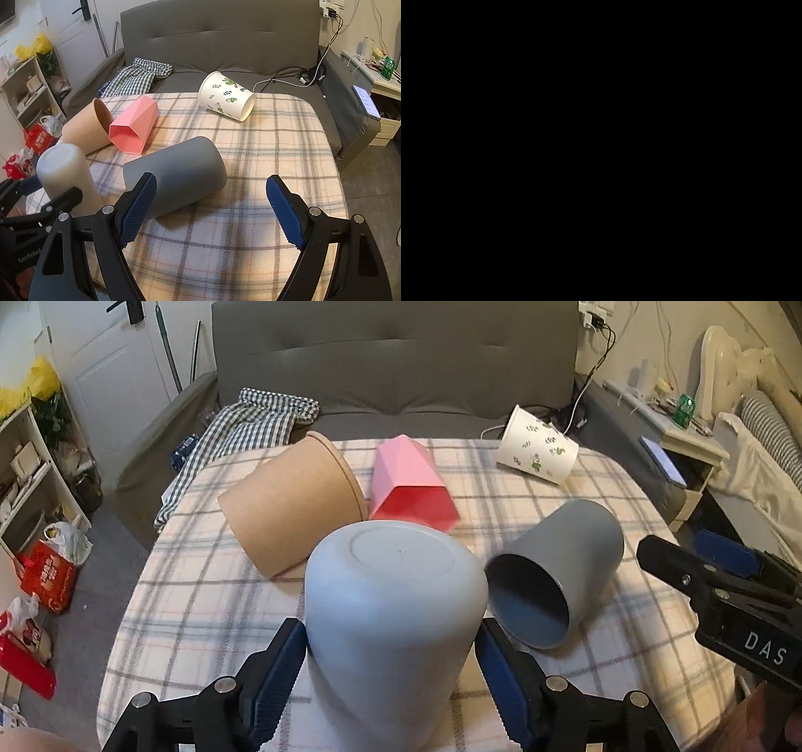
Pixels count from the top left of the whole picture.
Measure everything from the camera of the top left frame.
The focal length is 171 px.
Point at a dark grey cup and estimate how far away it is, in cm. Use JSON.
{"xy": [179, 177], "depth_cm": 15.7}
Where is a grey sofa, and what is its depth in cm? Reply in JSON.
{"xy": [220, 35], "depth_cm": 76.3}
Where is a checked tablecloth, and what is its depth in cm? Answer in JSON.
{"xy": [267, 149], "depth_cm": 24.5}
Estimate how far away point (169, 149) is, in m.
0.181
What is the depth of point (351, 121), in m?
0.446
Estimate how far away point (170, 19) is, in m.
0.757
